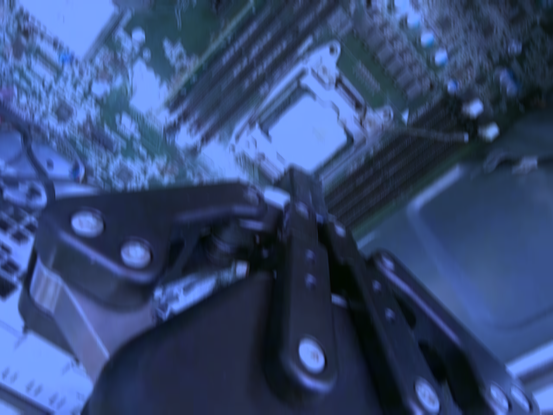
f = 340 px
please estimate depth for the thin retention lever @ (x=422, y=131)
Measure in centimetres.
24
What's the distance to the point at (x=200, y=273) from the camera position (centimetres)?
10
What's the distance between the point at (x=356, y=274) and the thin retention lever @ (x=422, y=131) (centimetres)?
17
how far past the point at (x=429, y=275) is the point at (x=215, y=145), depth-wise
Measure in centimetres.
5
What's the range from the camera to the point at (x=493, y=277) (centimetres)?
17
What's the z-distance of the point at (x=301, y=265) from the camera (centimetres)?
9
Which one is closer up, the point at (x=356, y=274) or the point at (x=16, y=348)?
point at (x=356, y=274)
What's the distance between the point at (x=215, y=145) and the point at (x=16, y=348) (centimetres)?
20
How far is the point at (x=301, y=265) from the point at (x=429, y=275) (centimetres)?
14
